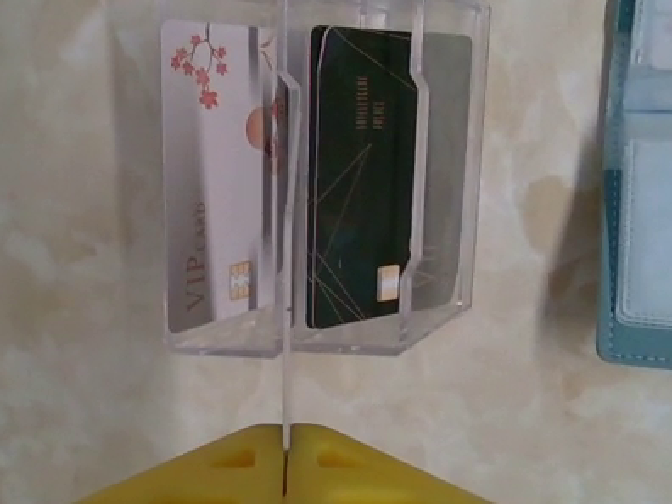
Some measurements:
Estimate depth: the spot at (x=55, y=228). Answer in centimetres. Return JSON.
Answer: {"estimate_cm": 26.0}
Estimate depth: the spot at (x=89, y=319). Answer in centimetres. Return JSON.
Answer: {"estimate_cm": 26.7}
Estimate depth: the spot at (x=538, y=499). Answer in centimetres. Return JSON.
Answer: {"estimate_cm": 24.6}
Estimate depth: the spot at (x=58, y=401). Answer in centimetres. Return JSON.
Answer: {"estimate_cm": 28.0}
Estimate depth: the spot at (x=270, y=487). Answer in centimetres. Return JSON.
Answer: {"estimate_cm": 7.3}
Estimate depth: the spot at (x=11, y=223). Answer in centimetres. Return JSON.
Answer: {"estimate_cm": 26.4}
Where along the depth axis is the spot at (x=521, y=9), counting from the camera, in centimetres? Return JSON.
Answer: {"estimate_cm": 20.9}
